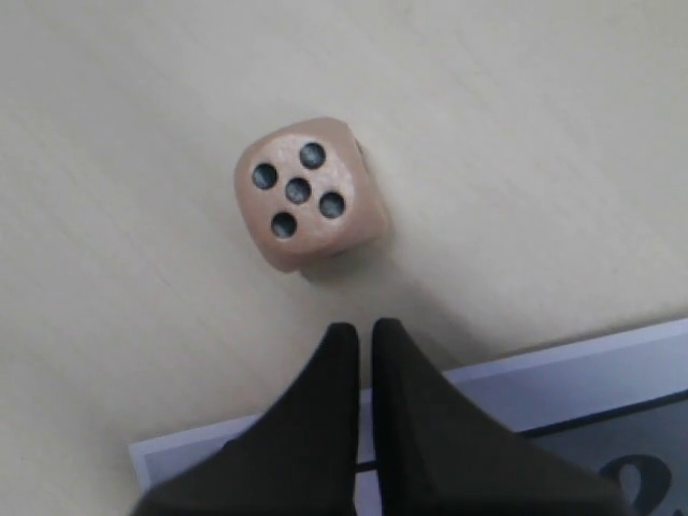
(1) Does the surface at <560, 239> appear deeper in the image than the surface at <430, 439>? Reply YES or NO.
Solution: YES
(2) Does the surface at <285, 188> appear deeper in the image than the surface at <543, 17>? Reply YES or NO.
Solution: NO
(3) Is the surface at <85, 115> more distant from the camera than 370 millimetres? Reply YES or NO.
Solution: NO
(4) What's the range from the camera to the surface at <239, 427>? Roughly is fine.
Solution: roughly 144 millimetres
